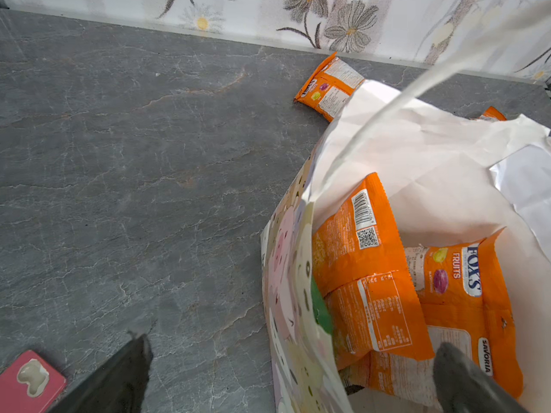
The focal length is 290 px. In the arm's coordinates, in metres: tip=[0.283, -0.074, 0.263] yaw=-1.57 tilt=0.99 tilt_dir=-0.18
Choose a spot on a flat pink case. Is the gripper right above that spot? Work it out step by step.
Flat pink case: pixel (6, 399)
Where the gripper would land: (229, 358)
Error right in the picture ~ -0.188 m
Error up in the picture ~ -0.027 m
Picture right, in the arm's axes = (cos(yaw), sin(yaw)) = (cos(-1.57), sin(-1.57)) = (0.001, -1.000)
Picture up, in the arm's axes = (-sin(yaw), cos(yaw)) = (1.000, 0.001)
Move = error right * picture right + error up * picture up = -0.188 * (0.001, -1.000) + (-0.027) * (1.000, 0.001) = (-0.027, 0.188) m
Goal = tip + move = (0.283, -0.074) + (-0.027, 0.188) = (0.256, 0.114) m
Distance to move = sqrt((-0.027)**2 + 0.188**2) = 0.190 m
Lined up (within 0.02 m)? 0.190 >= 0.02, so no
